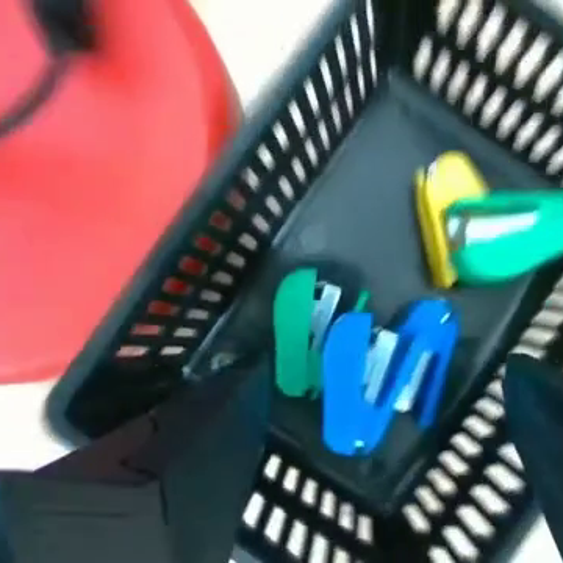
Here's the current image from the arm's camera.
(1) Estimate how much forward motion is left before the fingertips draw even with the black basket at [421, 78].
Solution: 3.3in.
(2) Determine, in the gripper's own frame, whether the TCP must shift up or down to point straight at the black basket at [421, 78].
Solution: Up.
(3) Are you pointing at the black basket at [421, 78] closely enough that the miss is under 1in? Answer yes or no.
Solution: No
